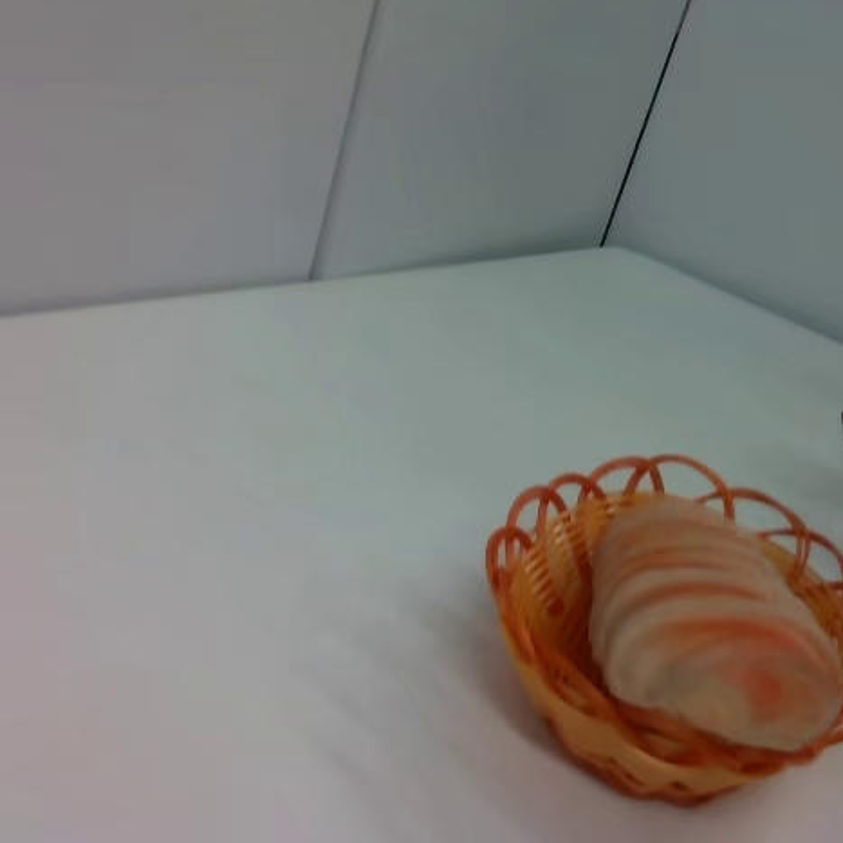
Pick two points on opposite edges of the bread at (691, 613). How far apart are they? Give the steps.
Real size ~ 7.4 cm
Opposite edges: (595, 577), (839, 670)
Size in the image = sqrt((839 - 595)**2 + (670 - 577)**2) = 261 px
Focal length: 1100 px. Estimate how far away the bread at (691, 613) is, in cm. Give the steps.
Depth = focal length * real size / size in the image = 1100 * 7.4 / 261 = 31.2 cm
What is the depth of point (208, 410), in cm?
45.7
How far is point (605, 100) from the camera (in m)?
0.81
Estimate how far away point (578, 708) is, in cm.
31.4
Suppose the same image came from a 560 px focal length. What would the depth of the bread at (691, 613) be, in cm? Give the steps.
Depth = focal length * real size / size in the image = 560 * 7.4 / 261 = 15.9 cm
